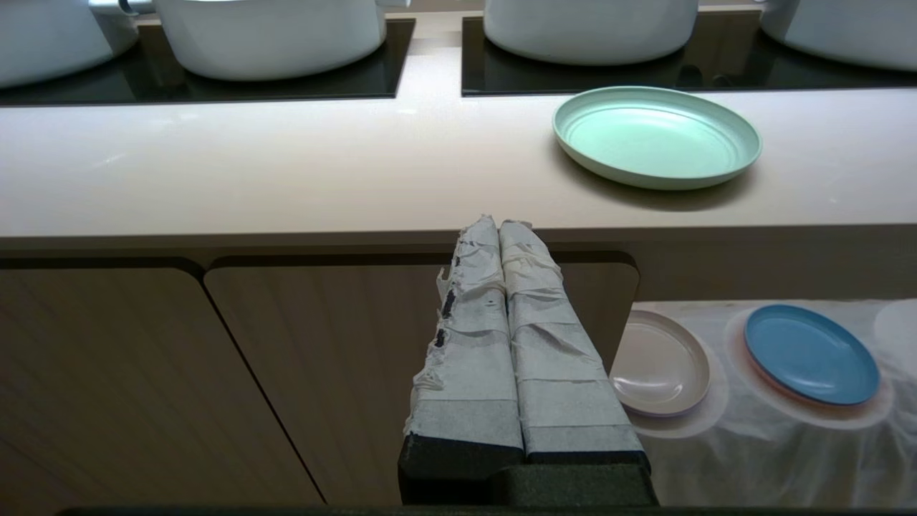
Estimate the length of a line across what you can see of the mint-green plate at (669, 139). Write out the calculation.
Physical span ≈ 19.2 cm
Endpoints: (553, 127), (761, 150)
Span in the image = √((761 − 553)² + (150 − 127)²) = 209 px
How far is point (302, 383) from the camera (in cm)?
51.5
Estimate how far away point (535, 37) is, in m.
0.629
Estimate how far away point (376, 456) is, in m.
0.633
